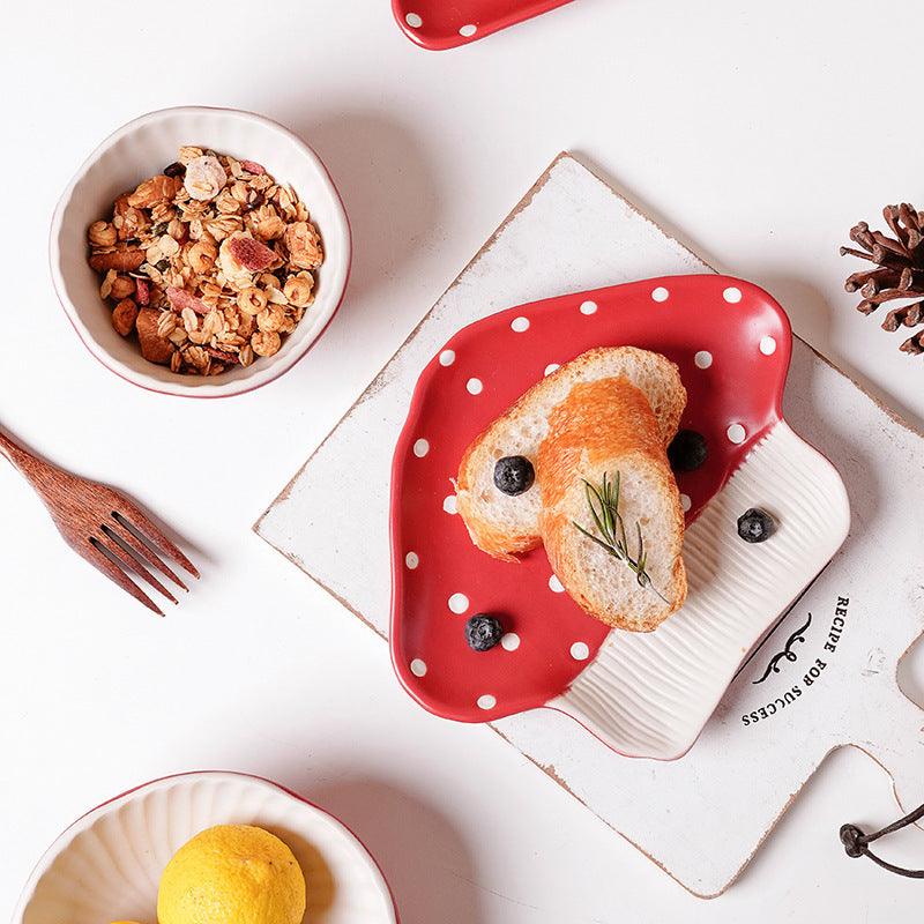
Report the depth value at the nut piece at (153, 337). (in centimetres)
About 62.6 cm.

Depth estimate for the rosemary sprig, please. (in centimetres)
About 59.0 cm.

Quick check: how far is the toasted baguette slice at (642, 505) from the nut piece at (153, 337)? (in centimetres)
About 20.0 cm.

